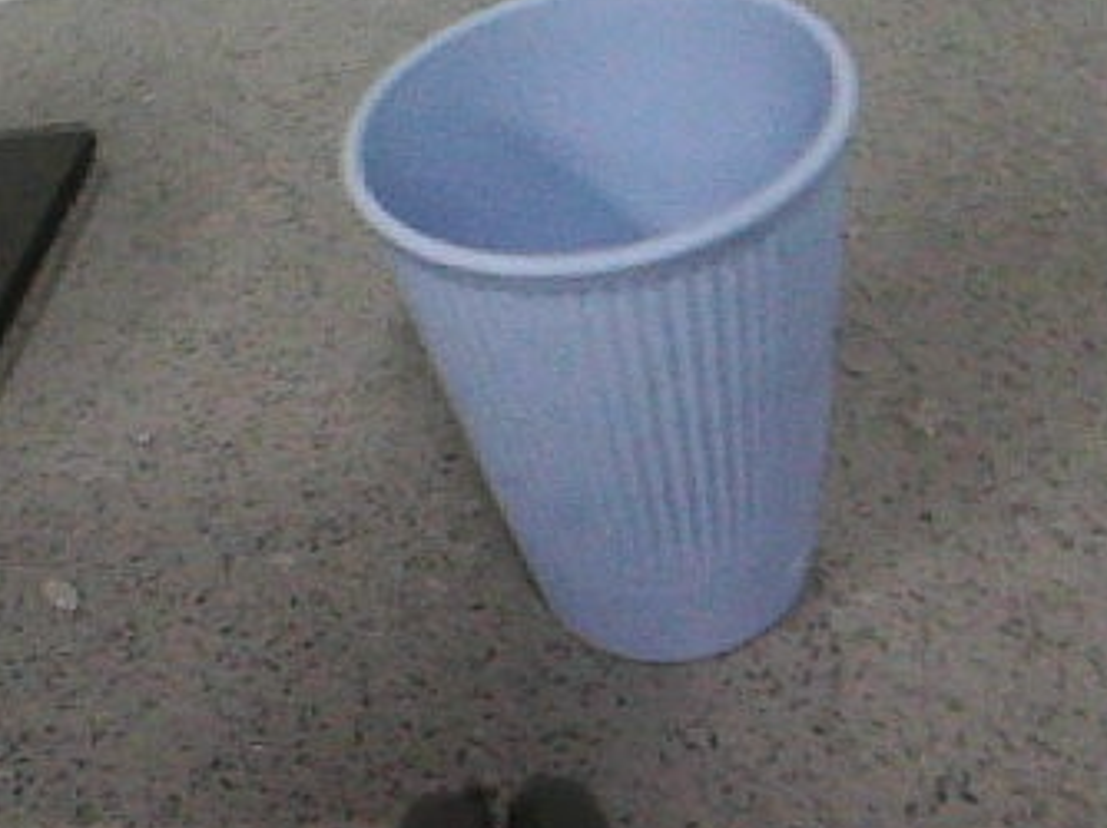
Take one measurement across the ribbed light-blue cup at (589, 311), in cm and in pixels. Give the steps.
True span ≈ 6.9 cm
Edges: (406, 297), (833, 331)
Span in pixels = √((833 - 406)² + (331 - 297)²) = 428 px
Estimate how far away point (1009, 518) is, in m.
0.323
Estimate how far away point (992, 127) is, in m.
0.417
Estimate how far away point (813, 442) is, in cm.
28.4
